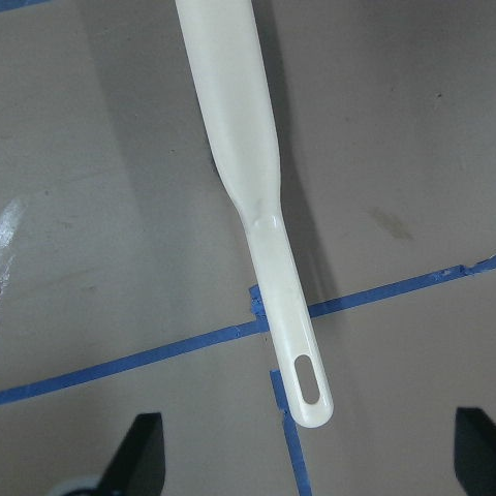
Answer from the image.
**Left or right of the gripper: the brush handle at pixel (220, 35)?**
left

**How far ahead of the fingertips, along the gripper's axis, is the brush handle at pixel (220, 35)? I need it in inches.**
4.2

